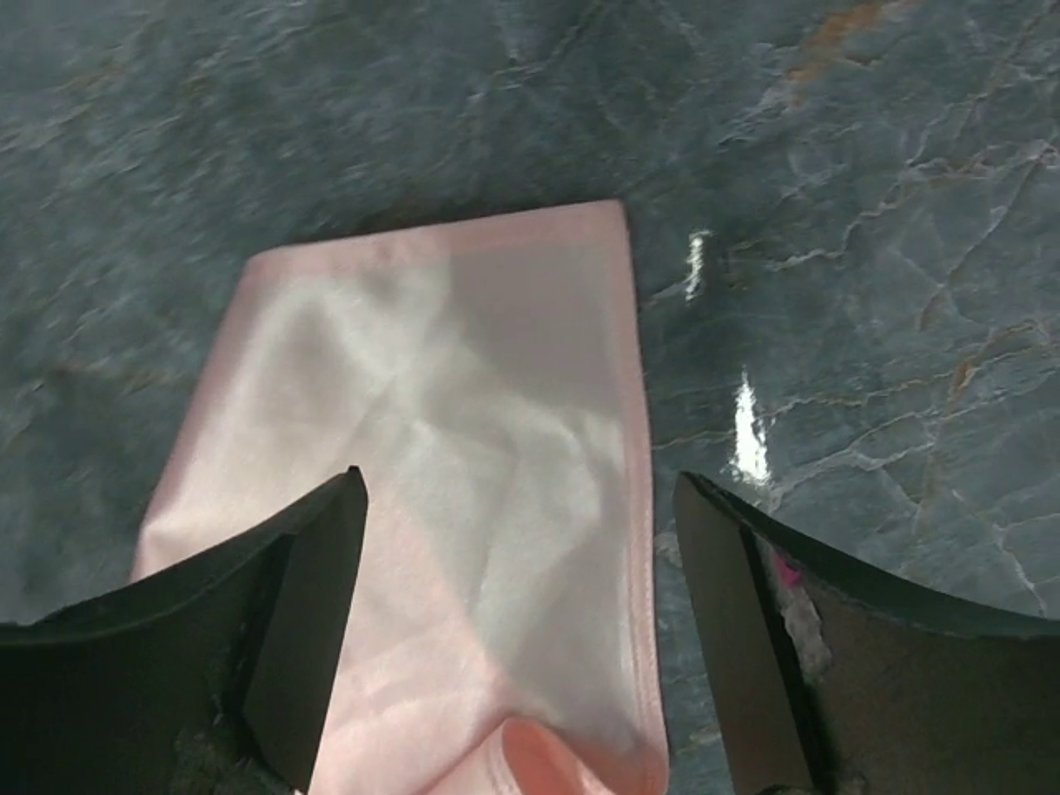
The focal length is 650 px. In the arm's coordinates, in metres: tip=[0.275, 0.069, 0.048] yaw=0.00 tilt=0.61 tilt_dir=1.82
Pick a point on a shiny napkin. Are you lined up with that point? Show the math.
Shiny napkin: pixel (454, 360)
Where the gripper would land if lowered vertically: (541, 437)
Offset right in the picture ≈ -0.024 m
Offset up in the picture ≈ 0.022 m
Picture right, in the arm's axes = (cos(yaw), sin(yaw)) = (cos(0.00), sin(0.00)) = (1.000, 0.000)
Picture up, in the arm's axes = (-sin(yaw), cos(yaw)) = (0.000, 1.000)
Move = offset right * picture right + offset up * picture up = -0.024 * (1.000, 0.000) + 0.022 * (0.000, 1.000) = (-0.024, 0.022) m
Goal = tip + move = (0.275, 0.069) + (-0.024, 0.022) = (0.251, 0.091) m
Distance to move = sqrt((-0.024)^2 + 0.022^2) = 0.033 m
Lined up (within 0.02 m)? 0.033 >= 0.02, so no
